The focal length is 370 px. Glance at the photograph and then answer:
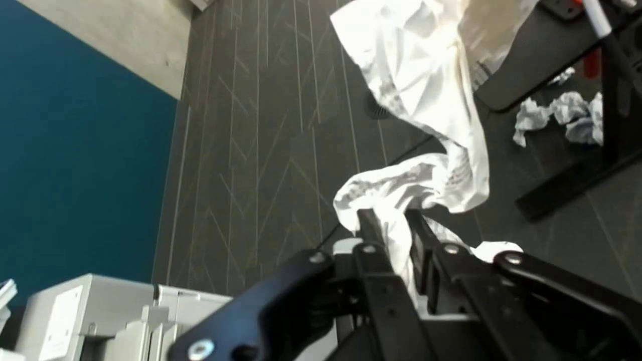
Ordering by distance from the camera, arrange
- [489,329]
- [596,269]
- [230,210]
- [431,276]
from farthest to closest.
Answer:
[230,210]
[596,269]
[431,276]
[489,329]

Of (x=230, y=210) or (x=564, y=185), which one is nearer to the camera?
(x=564, y=185)

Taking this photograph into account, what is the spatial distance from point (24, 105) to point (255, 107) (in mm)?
1120

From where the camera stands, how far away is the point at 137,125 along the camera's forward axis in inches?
91.65

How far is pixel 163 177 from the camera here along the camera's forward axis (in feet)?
7.86

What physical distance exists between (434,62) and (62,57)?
247.9cm

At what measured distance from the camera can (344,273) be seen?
122mm

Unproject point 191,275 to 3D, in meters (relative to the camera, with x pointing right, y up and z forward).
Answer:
(-0.707, -0.503, 1.993)

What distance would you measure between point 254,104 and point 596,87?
1634 mm

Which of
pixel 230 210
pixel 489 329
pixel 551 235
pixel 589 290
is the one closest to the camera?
pixel 489 329

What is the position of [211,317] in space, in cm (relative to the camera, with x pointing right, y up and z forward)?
(-2.8, -3.4, 9.3)

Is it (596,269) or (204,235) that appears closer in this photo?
(596,269)

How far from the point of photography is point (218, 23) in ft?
9.18

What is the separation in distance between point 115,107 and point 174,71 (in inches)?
26.35

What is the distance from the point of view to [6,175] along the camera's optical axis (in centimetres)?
165.4

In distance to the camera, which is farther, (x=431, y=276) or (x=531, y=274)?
(x=431, y=276)

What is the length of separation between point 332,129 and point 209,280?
993 millimetres

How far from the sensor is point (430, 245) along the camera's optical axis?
0.448 ft

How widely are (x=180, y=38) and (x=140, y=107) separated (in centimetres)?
83.9

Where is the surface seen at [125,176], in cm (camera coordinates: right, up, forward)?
(-115.5, 3.8, 216.1)

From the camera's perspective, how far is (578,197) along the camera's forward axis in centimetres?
109.0

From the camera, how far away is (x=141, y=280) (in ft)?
6.79

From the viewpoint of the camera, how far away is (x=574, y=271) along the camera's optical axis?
1.03 m
